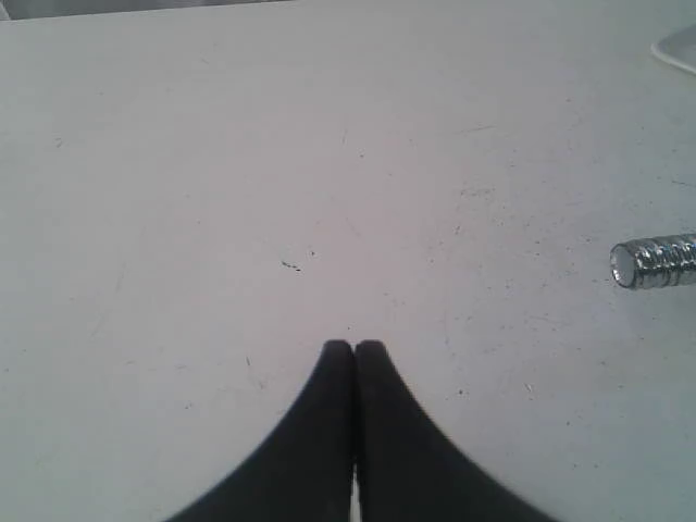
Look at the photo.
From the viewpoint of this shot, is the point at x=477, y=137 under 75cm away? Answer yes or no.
Yes
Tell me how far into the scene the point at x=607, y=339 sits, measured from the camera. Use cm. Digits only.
27.7
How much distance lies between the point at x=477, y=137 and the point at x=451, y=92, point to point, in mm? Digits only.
72
